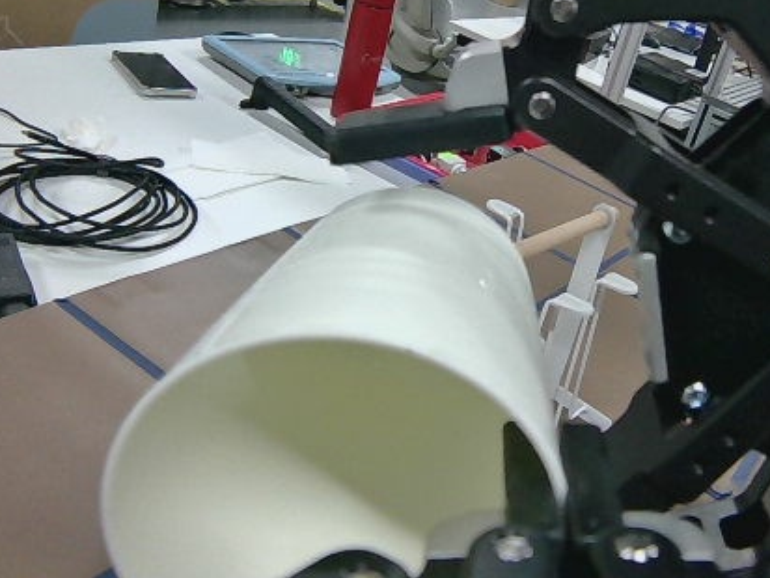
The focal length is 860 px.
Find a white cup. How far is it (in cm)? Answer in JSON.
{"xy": [330, 422], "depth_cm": 17.8}
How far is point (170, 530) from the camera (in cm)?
15.8
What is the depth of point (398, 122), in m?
0.172
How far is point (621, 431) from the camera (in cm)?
20.3
